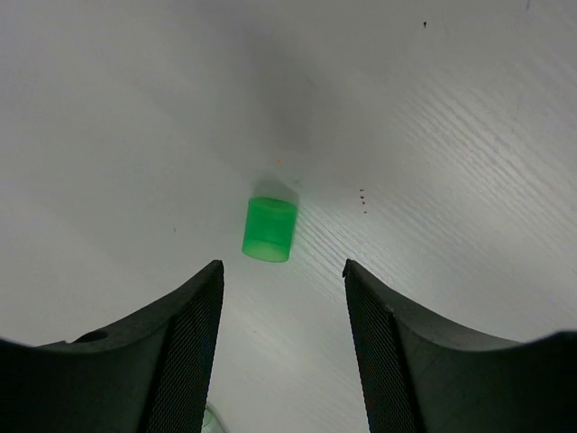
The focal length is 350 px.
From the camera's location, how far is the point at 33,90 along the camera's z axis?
19.5 cm

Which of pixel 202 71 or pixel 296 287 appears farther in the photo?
pixel 296 287

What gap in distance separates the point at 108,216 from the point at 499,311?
0.232 metres

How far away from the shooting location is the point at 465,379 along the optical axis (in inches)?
2.00

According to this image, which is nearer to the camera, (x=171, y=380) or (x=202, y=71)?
(x=171, y=380)

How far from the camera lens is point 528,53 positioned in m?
0.146

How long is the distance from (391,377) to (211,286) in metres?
0.066

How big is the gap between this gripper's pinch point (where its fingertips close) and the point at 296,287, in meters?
0.063

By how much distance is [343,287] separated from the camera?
203 millimetres

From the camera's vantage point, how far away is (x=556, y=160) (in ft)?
0.520

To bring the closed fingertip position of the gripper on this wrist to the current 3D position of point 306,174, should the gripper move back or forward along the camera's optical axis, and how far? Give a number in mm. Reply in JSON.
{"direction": "forward", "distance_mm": 34}

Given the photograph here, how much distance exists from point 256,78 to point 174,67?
43 millimetres

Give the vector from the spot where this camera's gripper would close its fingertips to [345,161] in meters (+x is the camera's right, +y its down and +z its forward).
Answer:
(0.031, -0.049, 0.027)

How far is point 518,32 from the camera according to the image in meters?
0.144

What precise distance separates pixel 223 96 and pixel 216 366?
17.8 centimetres

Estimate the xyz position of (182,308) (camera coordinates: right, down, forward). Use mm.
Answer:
(-27, 24, 92)

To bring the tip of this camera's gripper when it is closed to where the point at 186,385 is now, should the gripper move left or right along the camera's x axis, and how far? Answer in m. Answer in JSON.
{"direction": "left", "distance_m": 0.025}

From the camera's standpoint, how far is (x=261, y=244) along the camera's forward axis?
18.6 centimetres

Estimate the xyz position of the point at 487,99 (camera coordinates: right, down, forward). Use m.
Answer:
(0.089, -0.052, 0.155)

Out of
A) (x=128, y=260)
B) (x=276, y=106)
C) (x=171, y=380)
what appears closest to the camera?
(x=171, y=380)

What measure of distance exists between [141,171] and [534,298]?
224mm

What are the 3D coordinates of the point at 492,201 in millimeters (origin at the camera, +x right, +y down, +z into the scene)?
(100, -8, 170)

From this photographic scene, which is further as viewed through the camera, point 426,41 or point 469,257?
point 469,257

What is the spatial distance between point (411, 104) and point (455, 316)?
0.119 m

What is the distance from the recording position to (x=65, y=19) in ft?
0.582

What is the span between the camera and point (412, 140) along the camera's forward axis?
0.167 metres

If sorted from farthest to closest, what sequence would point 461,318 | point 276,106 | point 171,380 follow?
point 461,318 → point 276,106 → point 171,380
